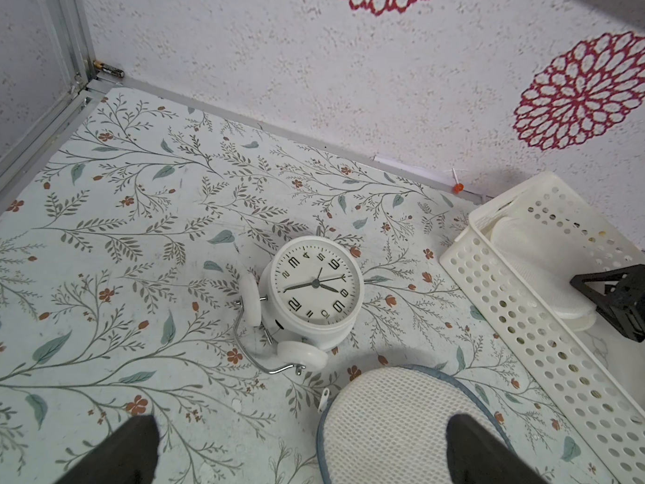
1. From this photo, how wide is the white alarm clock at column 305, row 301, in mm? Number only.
117
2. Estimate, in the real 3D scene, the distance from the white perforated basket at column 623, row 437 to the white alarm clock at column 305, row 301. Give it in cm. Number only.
36.9
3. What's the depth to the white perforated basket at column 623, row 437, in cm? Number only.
33.5
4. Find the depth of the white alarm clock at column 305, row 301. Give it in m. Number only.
0.312
